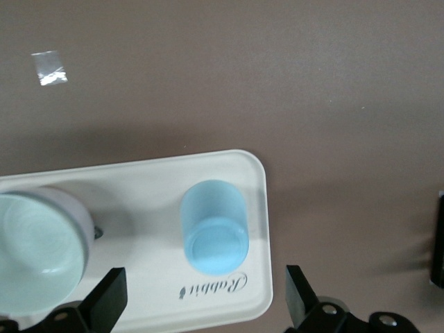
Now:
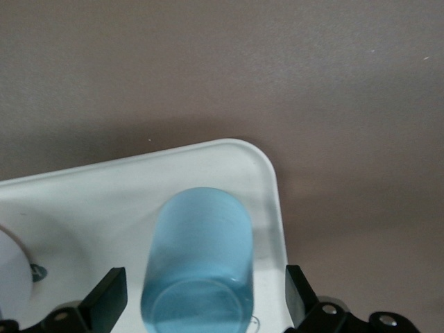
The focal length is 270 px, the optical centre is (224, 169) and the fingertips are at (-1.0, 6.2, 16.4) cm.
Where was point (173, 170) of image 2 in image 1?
[197, 167]
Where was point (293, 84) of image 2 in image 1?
[280, 117]
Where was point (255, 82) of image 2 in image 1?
[256, 114]
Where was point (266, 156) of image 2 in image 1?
[260, 162]
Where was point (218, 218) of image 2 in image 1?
[229, 198]
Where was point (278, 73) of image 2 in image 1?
[271, 110]
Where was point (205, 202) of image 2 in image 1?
[218, 188]
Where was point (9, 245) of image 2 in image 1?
[83, 209]
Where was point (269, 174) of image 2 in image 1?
[261, 174]
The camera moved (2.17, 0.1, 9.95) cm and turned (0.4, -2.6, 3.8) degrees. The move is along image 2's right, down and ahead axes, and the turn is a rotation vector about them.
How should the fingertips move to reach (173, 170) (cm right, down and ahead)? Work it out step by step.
Match in image 1: (197, 167)
Lens distortion: small
With the camera's turn undone = (197, 167) rotated by (-0.4, 2.6, -3.8) degrees = (209, 170)
Parallax in x = 209 - 173 = 36 px
Pixels from centre = 209 - 224 = -15 px
Depth = (focal length * move right - pixels from centre * move ahead) / parallax = (270 * 2.17 - (-15) * 9.95) / 36 = (585.9 - (-149.25)) / 36 = 735.15 / 36 = 20.4 cm
Right of the camera = (x - centre x) * depth / focal length = (173 - 224) * 20.4 / 270 = -3.9 cm
Down from the camera = (y - centre y) * depth / focal length = (170 - 169) * 20.4 / 270 = 0.1 cm
From the fingertips = (right, down, depth) - fingertips = (-3.9, 0.1, 20.4) - (-1.0, 6.2, 16.4) = (-2.9, -6.1, 4.0) cm
Between the fingers? no
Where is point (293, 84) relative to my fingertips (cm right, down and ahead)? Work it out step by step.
Match in image 1: (280, 117)
Lens distortion: small
With the camera's turn undone = (280, 117) rotated by (-0.4, 2.6, -3.8) degrees = (289, 114)
Parallax in y = 114 - 84 = 30 px
Pixels from centre = 114 - 169 = -55 px
Depth = (focal length * move down - pixels from centre * move ahead) / parallax = (270 * 0.1 - (-55) * 9.95) / 30 = (27 - (-547.25)) / 30 = 574.25 / 30 = 19.1 cm
Right of the camera = (x - centre x) * depth / focal length = (293 - 224) * 19.1 / 270 = 4.9 cm
Down from the camera = (y - centre y) * depth / focal length = (84 - 169) * 19.1 / 270 = -6.0 cm
From the fingertips = (right, down, depth) - fingertips = (4.9, -6.0, 19.1) - (-1.0, 6.2, 16.4) = (5.9, -12.2, 2.7) cm
Between the fingers? no
